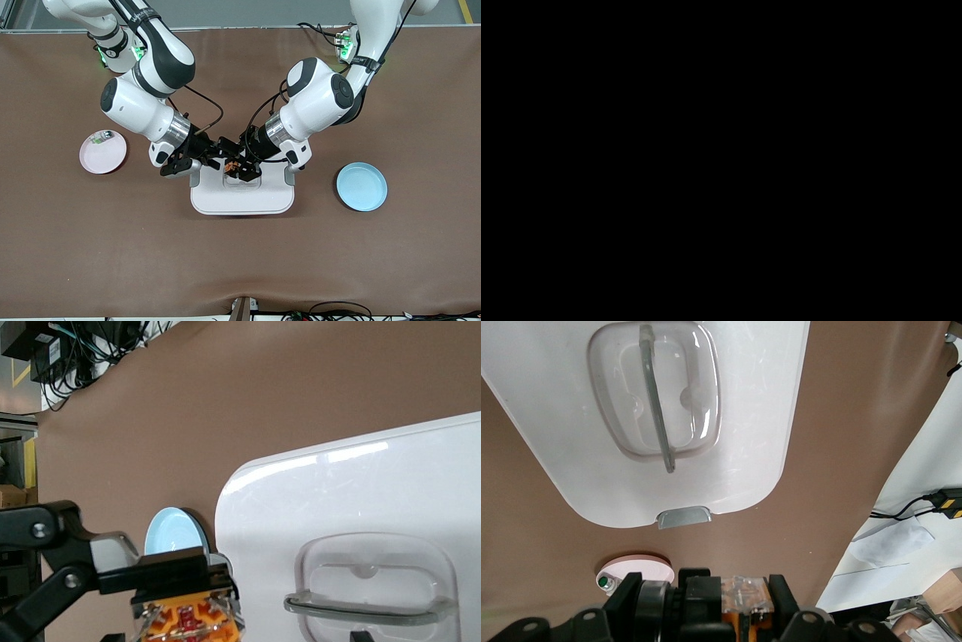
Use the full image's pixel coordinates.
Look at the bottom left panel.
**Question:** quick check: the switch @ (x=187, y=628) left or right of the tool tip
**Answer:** left

